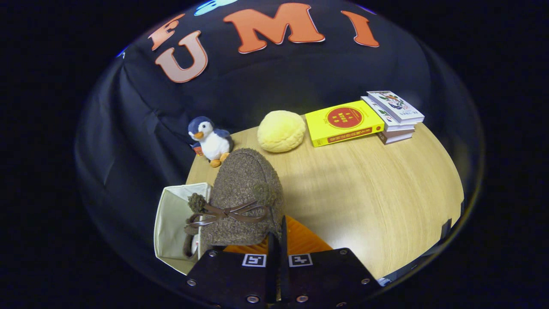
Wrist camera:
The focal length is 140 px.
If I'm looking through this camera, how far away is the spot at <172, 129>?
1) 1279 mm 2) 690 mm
2
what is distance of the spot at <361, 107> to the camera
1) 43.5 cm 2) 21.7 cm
1
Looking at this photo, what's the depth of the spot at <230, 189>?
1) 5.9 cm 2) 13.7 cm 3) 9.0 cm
2
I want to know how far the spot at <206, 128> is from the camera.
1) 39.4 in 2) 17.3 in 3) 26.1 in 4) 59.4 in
2
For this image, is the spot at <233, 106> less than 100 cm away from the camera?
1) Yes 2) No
1
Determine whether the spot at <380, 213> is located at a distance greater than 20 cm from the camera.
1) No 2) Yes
2
